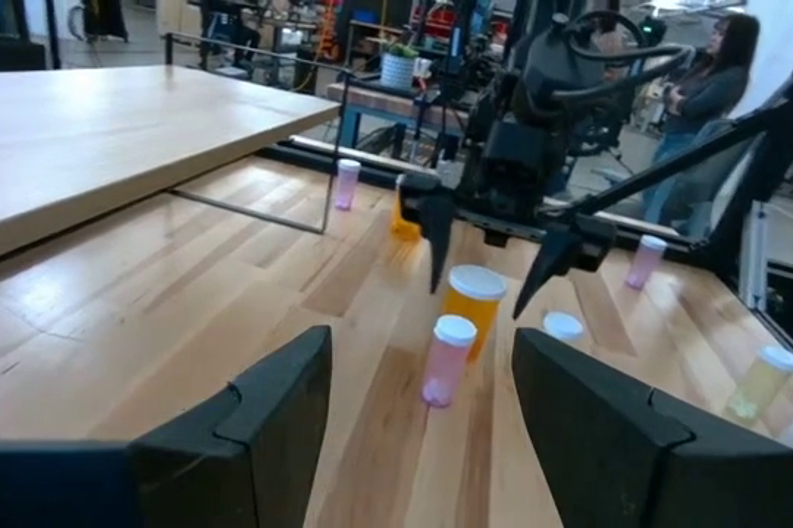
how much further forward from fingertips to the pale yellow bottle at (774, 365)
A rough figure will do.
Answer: 21 cm.
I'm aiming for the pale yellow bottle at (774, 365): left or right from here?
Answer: Right.
